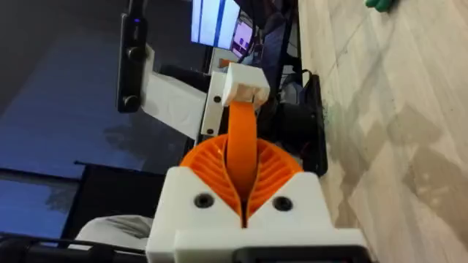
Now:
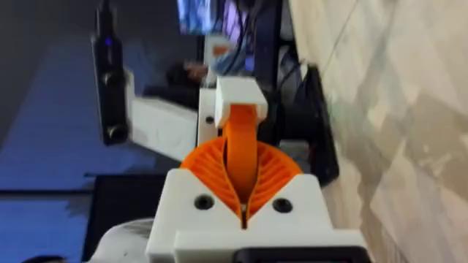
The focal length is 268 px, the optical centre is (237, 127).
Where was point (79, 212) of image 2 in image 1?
[62, 201]
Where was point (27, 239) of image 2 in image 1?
[3, 220]
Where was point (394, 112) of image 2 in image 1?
[382, 117]
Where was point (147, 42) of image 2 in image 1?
[157, 44]
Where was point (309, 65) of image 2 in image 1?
[311, 73]
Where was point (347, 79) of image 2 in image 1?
[344, 89]
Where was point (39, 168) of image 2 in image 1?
[30, 150]
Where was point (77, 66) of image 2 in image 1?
[85, 57]
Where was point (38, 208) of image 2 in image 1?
[21, 190]
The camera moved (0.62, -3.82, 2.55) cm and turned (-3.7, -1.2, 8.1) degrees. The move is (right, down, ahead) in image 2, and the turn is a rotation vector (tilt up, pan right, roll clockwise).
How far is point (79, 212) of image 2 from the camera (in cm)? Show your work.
Match in image 1: (62, 201)
Lens distortion: small
Without the rotation = (62, 201) rotated by (3.7, 1.2, -8.1) degrees = (83, 205)
Disparity in y = 205 - 212 = -7 px, too small to triangulate
Depth: about 150.7 cm
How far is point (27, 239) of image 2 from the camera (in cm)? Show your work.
Match in image 1: (3, 220)
Lens distortion: small
Without the rotation = (3, 220) rotated by (3.7, 1.2, -8.1) degrees = (31, 230)
Disparity in y = 230 - 239 = -9 px, too small to triangulate
Depth: about 142.4 cm
